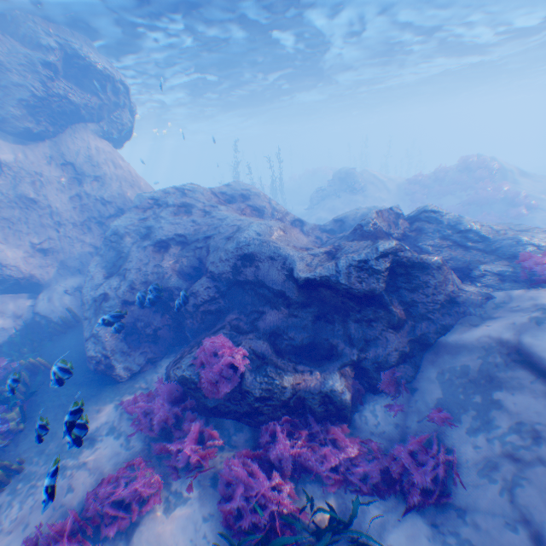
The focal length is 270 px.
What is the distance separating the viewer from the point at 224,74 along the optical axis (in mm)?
21125

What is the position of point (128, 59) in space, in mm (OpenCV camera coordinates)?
(-8632, -12757, 16297)

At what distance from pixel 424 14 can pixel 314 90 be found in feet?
52.3

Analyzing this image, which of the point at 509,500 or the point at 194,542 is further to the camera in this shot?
the point at 194,542

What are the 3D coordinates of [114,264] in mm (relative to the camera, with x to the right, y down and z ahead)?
(-5869, -301, 10125)

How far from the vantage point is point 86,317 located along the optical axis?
8.88m

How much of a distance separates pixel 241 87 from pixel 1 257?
2346 centimetres

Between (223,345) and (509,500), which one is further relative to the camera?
(223,345)

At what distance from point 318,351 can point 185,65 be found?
813 inches

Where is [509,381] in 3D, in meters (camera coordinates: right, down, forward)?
(4.35, 2.00, 5.02)

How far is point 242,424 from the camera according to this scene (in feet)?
20.9

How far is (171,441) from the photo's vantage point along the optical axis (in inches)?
228

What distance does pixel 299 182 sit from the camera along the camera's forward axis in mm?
39812

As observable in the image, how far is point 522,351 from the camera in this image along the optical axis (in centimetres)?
513

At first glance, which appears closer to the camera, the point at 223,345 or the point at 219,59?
the point at 223,345

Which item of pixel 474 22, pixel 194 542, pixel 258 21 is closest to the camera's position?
pixel 194 542

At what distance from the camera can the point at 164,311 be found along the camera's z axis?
853cm

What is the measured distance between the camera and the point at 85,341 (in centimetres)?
859

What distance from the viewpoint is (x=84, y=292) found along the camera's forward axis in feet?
31.0

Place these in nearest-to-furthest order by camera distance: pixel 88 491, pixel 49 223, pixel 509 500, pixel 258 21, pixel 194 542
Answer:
pixel 509 500
pixel 194 542
pixel 88 491
pixel 49 223
pixel 258 21

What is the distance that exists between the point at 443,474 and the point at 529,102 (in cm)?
11050

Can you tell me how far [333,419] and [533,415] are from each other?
3553 millimetres

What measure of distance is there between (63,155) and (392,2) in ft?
58.0
